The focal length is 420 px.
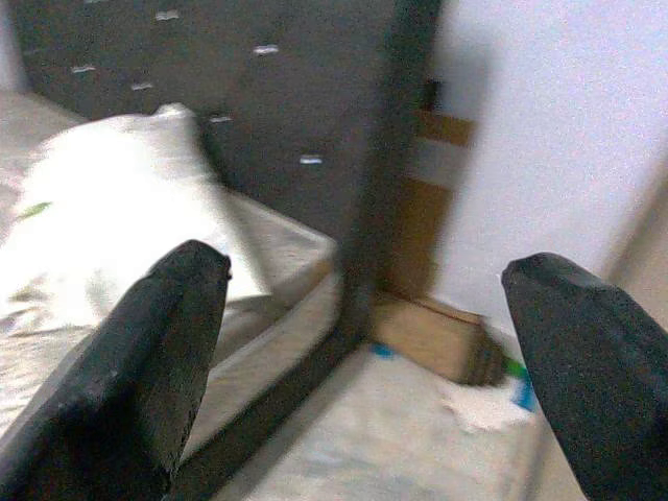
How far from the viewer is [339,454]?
35.91 inches

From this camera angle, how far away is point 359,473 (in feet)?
2.90

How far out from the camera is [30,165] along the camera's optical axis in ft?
3.22

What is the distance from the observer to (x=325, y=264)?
854 millimetres

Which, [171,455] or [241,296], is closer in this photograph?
[171,455]

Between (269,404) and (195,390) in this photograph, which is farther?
(269,404)

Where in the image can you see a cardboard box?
(431, 336)

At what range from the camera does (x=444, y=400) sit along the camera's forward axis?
1075 mm

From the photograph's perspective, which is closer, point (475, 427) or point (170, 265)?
point (170, 265)

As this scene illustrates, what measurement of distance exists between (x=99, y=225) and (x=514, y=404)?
1.03 metres

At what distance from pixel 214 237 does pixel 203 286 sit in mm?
613

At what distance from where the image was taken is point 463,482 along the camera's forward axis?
89.9cm

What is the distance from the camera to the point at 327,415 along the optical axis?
0.98 meters

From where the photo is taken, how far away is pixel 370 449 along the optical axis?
931 millimetres

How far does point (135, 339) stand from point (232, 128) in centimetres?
93.7

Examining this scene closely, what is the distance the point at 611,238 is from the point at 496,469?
22.95 inches

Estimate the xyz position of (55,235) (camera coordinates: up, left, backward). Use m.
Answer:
(0.015, 0.420, -0.639)

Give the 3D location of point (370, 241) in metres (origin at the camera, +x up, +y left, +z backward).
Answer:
(0.009, -0.078, -0.919)
